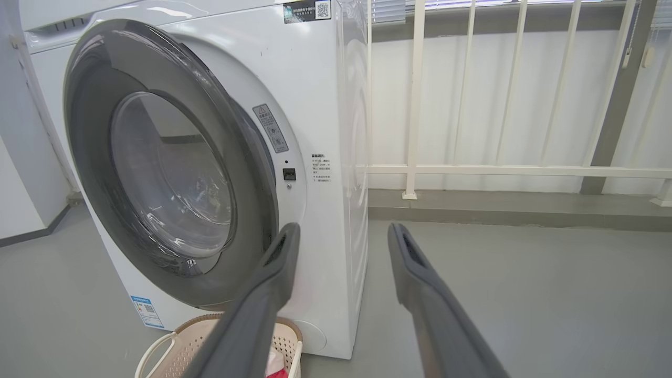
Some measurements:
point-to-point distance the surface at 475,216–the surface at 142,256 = 4.2 ft
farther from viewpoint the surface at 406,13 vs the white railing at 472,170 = the white railing at 472,170
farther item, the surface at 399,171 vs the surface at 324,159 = the surface at 399,171
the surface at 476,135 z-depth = 4.1 ft
